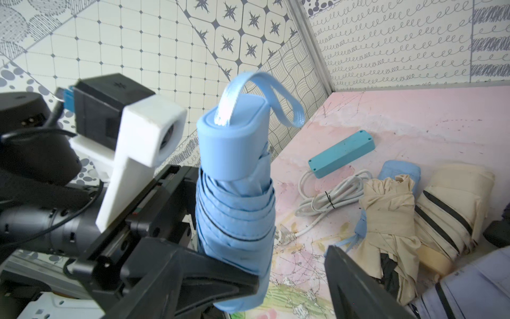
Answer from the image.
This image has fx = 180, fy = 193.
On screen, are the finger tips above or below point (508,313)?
above

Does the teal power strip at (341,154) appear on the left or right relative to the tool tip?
right

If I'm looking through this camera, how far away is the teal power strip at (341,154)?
roughly 45.2 cm

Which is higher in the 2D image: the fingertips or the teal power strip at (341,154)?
the teal power strip at (341,154)

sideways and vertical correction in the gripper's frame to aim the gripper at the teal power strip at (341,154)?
22.3 cm to the right and 11.1 cm down

